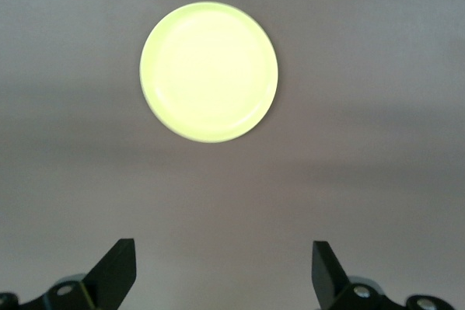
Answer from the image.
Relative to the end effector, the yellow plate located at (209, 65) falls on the left.
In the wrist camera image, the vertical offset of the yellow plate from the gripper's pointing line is 130 millimeters up.
